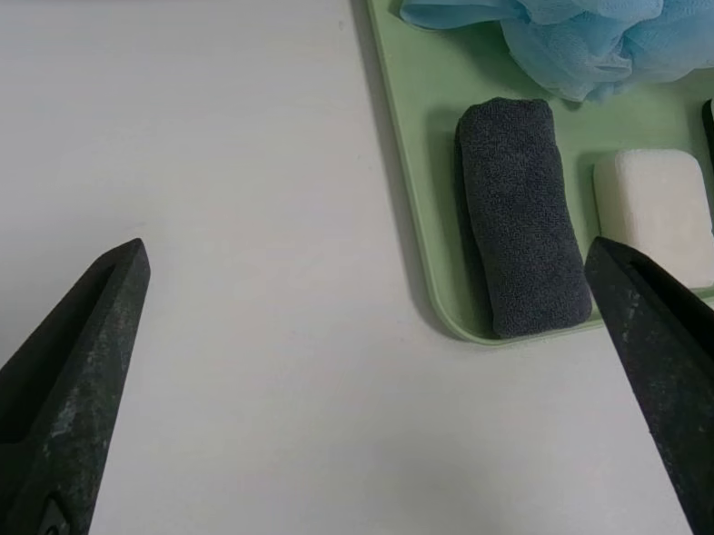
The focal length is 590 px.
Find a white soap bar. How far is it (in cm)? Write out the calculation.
Pixel: (649, 181)
Edges: (600, 228), (710, 211)
Size in the image = sqrt((710 - 600)^2 + (228 - 211)^2) = 111 px
Real size: about 6.5 cm
Distance from the camera = focal length * real size / size in the image = 590 * 6.5 / 111 = 34.5 cm
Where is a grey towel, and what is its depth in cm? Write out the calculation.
Pixel: (511, 163)
Edges: (496, 99), (545, 330)
Size in the image = sqrt((545 - 496)^2 + (330 - 99)^2) = 236 px
Real size: about 12.5 cm
Distance from the camera = focal length * real size / size in the image = 590 * 12.5 / 236 = 31.2 cm
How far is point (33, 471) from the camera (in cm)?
7.4
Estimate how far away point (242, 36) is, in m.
0.33
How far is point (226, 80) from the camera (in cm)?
32.4
